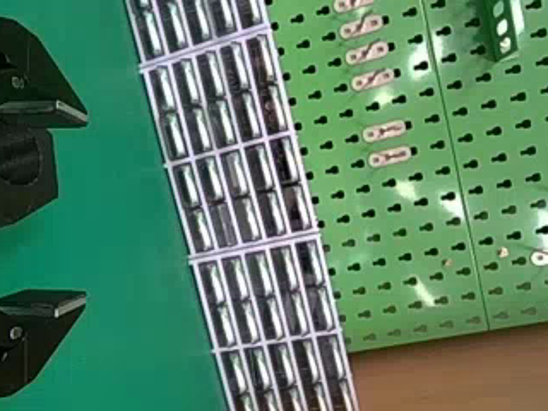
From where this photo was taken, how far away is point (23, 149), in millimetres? Roughly 247 mm from the viewpoint.
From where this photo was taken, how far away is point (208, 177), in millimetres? Roughly 609 mm from the viewpoint.
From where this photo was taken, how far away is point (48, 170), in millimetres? Roughly 252 mm from the viewpoint.
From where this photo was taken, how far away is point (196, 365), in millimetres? Roughly 555 mm from the viewpoint.
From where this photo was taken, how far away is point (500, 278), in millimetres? Roughly 737 mm from the viewpoint.
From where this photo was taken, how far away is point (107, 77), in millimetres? Roughly 485 mm from the viewpoint.
